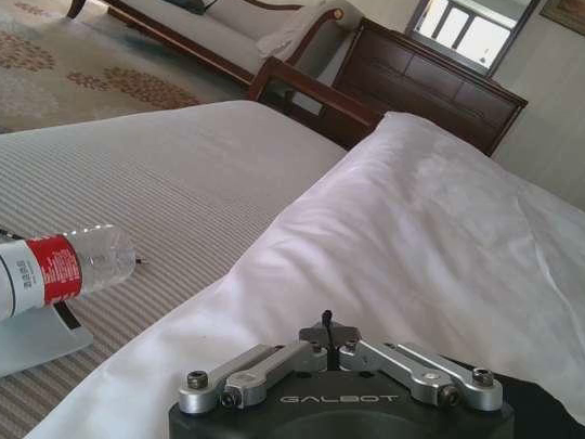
| the spot at pixel (225, 114) compared to the red-labelled plastic bottle near (42, 275), nearer | red-labelled plastic bottle near (42, 275) |
| depth reading for the spot at pixel (250, 125) (cm) | 120.2 |
| camera range to the spot at pixel (460, 65) (cm) | 267.7 |
| distance from the spot at pixel (320, 54) to the red-labelled plastic bottle near (42, 275) (cm) | 280.9 |
| the spot at pixel (94, 304) distance from viewpoint (cm) | 43.0 |
| distance from camera to the spot at pixel (320, 54) (cm) | 289.7 |
